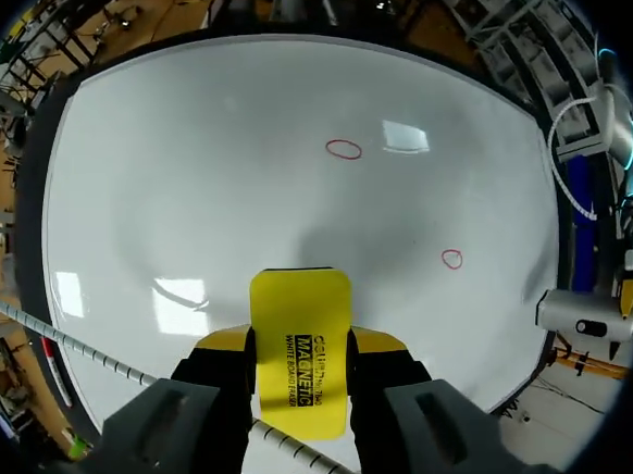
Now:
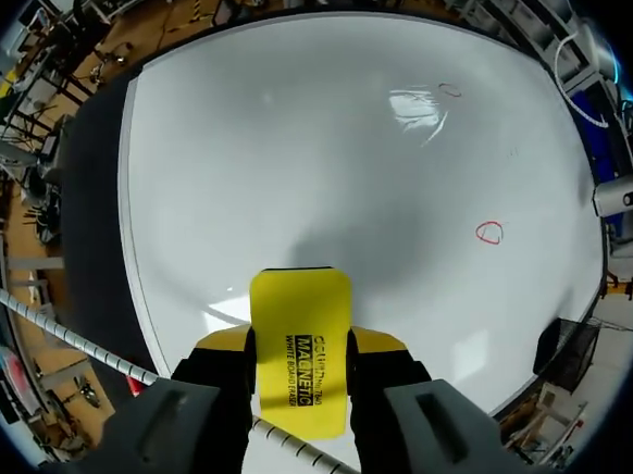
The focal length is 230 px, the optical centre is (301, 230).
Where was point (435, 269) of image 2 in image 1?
hidden
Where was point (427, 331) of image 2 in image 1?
hidden
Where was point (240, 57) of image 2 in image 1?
[133, 97]
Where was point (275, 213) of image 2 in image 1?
[115, 266]
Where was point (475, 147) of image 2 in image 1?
[342, 233]
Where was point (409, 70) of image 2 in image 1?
[290, 120]
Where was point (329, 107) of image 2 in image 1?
[171, 171]
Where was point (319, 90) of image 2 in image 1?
[171, 150]
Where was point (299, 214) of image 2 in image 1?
[128, 272]
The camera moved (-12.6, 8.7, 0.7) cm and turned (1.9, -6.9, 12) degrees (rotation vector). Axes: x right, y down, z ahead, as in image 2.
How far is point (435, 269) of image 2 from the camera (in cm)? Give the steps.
Match in image 1: hidden, so can't triangulate
Depth ≈ 16.9 cm
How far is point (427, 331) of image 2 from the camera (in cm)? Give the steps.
Match in image 1: hidden, so can't triangulate
Depth ≈ 16.5 cm
